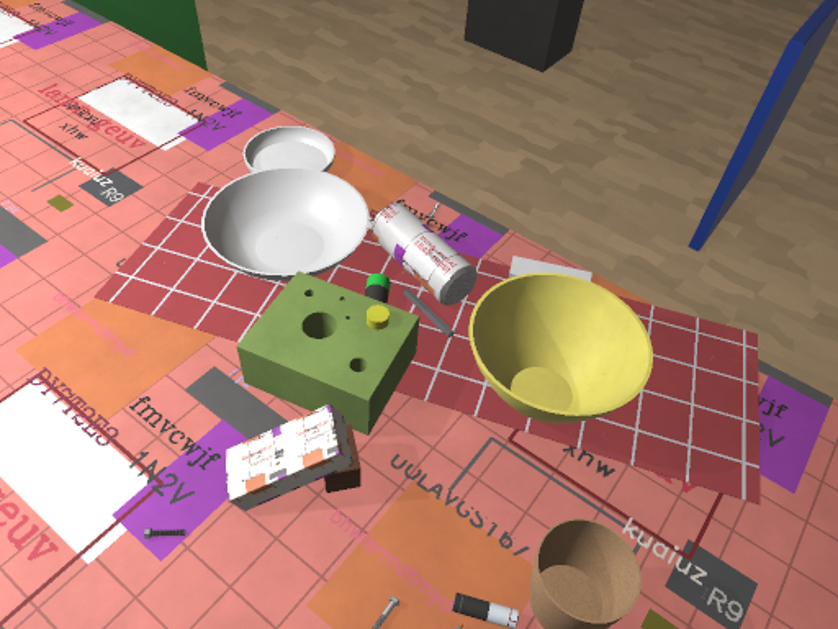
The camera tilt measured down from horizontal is 48°.
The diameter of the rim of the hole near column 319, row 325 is 34mm.
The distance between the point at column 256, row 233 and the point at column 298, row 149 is 173mm.
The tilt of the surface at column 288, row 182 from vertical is 34°.
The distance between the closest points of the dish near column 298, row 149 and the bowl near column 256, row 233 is 19mm.
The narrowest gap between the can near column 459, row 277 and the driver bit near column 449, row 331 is 13mm.
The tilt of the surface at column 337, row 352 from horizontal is 0°.
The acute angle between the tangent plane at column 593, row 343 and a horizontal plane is 58°.
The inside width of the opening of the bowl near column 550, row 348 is 159mm.
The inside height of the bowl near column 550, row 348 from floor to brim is 85mm.
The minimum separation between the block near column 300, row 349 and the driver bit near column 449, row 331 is 39mm.
